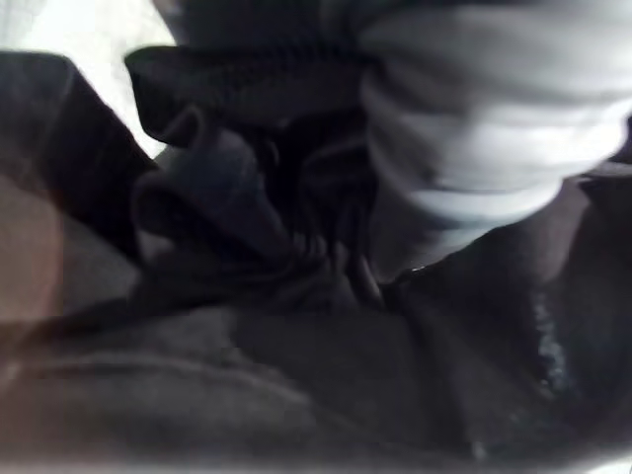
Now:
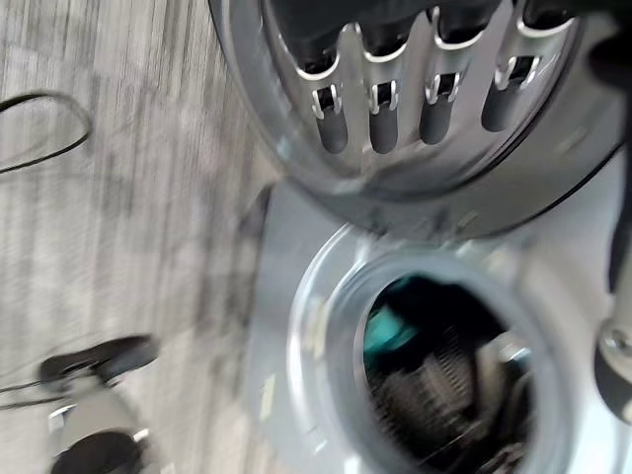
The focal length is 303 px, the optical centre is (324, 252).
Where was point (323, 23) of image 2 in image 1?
on the gripper
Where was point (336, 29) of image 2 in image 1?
on the gripper
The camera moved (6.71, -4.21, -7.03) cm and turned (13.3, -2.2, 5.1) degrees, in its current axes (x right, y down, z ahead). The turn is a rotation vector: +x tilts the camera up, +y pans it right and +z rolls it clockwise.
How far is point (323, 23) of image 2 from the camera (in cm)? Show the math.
Match in image 1: it moves with the camera, so can't triangulate
Estimated depth: about 4.1 cm
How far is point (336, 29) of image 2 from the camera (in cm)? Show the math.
Match in image 1: it moves with the camera, so can't triangulate
Estimated depth: about 4.2 cm
